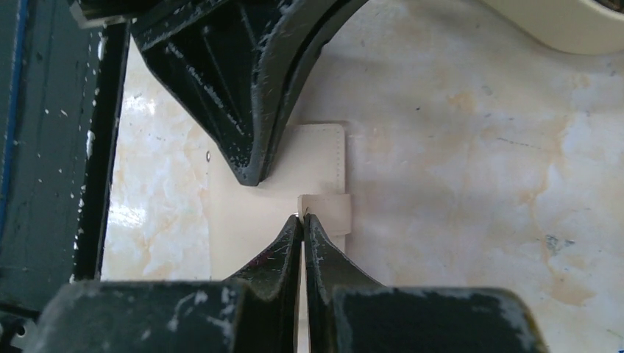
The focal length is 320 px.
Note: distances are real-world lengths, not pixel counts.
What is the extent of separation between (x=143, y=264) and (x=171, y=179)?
0.060 metres

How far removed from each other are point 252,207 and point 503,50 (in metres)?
0.160

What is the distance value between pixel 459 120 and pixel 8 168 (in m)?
0.297

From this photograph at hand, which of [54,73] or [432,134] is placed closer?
[432,134]

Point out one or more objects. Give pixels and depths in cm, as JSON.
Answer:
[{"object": "black base rail", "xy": [51, 147], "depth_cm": 21.6}]

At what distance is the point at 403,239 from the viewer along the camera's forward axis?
178 millimetres

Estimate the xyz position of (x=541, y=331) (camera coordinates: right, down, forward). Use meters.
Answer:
(0.121, 0.081, 0.166)

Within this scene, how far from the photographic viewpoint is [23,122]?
8.61 inches

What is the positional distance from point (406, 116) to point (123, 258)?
0.659 feet

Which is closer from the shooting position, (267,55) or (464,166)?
(267,55)

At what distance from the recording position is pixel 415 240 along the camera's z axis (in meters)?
0.177

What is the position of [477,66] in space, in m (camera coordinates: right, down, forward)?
(0.088, -0.060, 0.169)

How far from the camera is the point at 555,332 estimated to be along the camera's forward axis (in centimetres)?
16.5

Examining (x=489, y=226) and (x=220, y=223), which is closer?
(x=489, y=226)

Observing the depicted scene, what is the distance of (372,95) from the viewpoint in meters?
0.179

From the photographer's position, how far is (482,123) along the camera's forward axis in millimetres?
169

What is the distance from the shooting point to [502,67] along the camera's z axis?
0.546ft

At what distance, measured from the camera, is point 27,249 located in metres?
0.220
